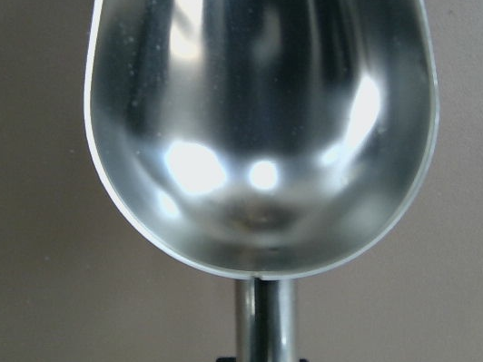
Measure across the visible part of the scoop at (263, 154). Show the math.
Actual size: about 8.8 cm
Endpoints: (92, 154), (431, 154)
Size in the image = 431 - 92 = 339 px
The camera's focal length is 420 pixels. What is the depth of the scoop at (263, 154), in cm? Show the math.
Depth = focal length * actual size / size in the image = 420 * 8.8 / 339 = 10.9 cm
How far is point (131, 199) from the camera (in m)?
0.097
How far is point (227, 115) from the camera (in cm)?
9.9
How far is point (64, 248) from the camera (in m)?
0.197
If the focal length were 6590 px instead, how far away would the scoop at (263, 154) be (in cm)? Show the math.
Depth = focal length * actual size / size in the image = 6590 * 8.8 / 339 = 171.1 cm
